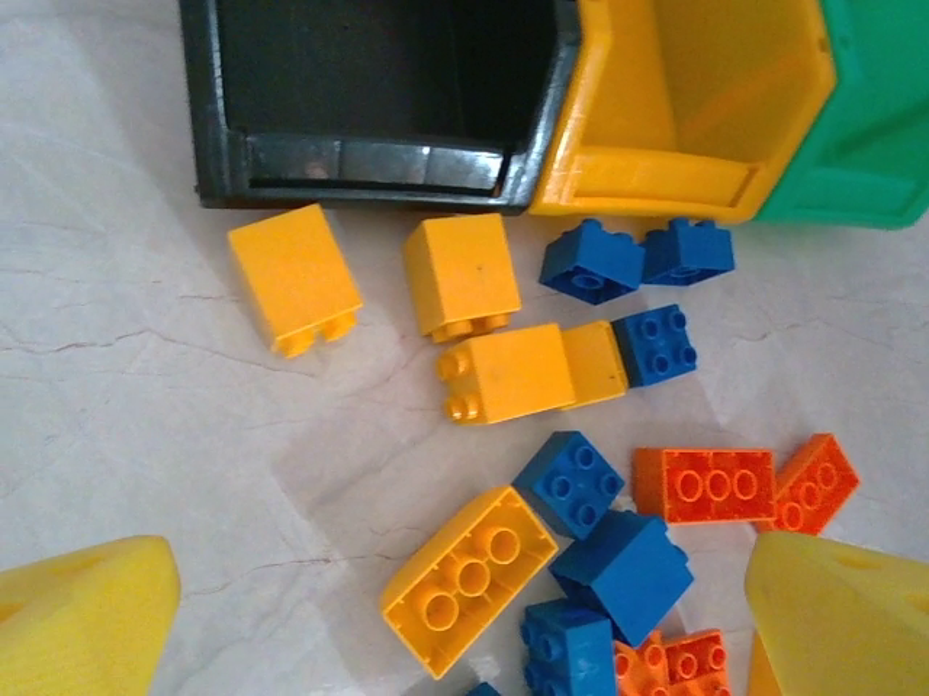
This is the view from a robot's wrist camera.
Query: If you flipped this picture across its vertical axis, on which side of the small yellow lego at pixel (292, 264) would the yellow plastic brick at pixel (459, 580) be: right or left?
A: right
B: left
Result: B: left
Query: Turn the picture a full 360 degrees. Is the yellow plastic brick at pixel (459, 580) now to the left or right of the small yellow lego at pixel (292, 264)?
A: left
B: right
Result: B: right
